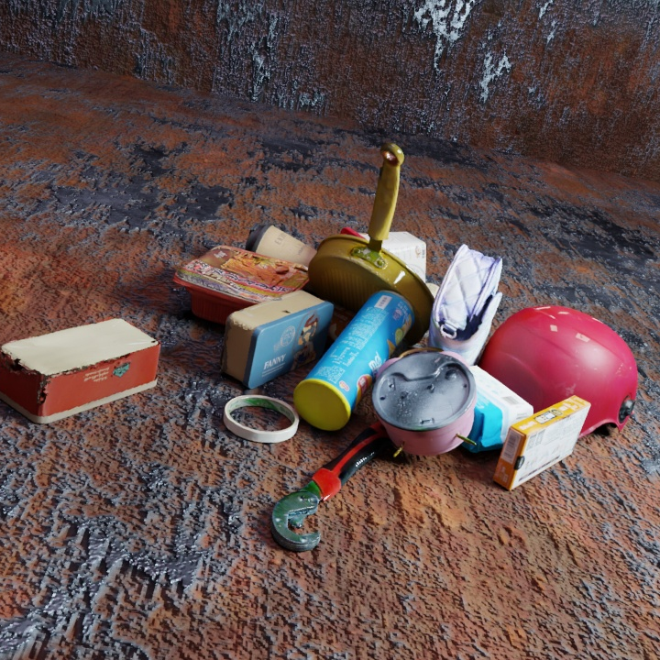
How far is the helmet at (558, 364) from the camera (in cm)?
115.1
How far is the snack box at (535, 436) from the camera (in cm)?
98.6
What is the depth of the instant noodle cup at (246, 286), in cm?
122.0
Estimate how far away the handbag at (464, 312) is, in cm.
109.2
